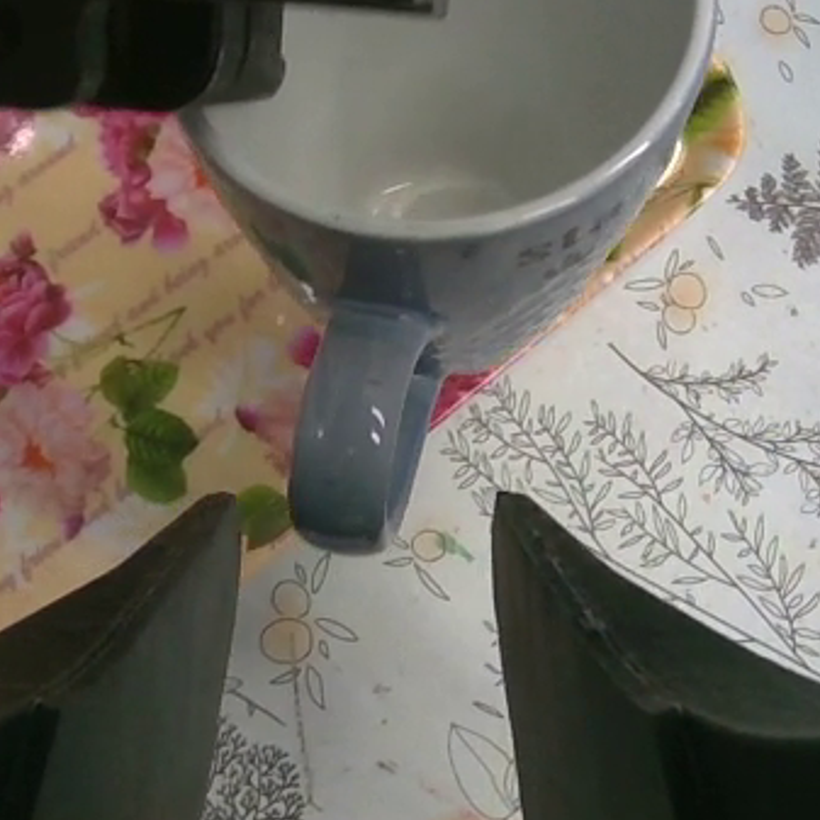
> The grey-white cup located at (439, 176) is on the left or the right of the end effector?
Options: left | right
right
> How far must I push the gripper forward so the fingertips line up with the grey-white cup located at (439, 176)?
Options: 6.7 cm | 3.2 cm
6.7 cm
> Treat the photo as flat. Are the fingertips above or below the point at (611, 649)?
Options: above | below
above
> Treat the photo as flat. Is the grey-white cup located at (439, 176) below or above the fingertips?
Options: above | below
above
